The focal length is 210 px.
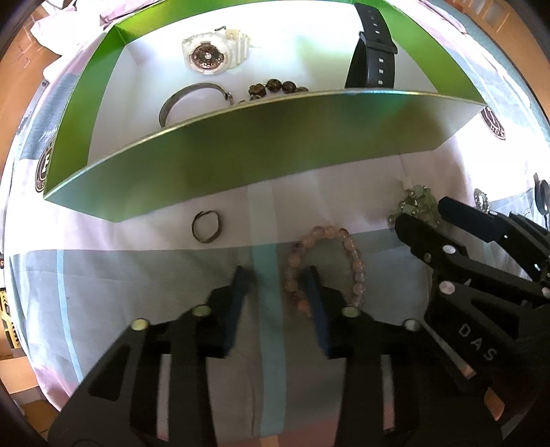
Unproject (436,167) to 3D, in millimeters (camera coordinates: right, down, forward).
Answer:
(139, -44, 139)

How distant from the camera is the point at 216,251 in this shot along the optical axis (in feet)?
0.418

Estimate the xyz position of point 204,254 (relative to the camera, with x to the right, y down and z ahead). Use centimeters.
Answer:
(-4.4, 2.2, 12.7)

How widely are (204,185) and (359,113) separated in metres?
0.091

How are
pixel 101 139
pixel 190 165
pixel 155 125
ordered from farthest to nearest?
pixel 155 125 > pixel 101 139 > pixel 190 165

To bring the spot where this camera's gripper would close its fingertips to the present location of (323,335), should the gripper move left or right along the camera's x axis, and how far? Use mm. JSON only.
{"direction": "right", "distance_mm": 19}

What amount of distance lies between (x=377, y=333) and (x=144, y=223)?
0.499 ft

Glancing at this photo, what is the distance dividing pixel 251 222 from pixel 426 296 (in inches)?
5.48

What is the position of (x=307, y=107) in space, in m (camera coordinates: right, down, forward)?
(0.012, -0.042, 0.071)

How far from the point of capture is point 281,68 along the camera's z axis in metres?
0.156

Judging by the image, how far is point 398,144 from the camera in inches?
4.72

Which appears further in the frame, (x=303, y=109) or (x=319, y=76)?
(x=319, y=76)

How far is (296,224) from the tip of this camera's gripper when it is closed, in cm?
3.4

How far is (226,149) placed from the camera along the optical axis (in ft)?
0.284

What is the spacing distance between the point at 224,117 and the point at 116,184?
6.4 cm

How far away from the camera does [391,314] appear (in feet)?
0.387

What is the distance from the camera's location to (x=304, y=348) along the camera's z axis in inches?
4.53

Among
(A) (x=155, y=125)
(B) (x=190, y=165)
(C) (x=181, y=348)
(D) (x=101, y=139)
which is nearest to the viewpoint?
(C) (x=181, y=348)

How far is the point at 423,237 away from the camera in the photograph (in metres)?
0.096

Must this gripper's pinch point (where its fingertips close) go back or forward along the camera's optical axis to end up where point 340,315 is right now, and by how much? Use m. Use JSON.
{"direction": "back", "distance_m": 0.054}

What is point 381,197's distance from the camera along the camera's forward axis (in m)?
0.134

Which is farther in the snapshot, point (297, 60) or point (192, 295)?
point (297, 60)

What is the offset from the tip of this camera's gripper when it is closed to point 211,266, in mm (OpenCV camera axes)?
(-39, -5, -5)

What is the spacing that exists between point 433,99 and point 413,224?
7.3 centimetres

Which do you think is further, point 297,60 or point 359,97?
point 297,60

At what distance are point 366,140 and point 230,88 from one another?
0.120 m

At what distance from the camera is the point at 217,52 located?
13.0 centimetres
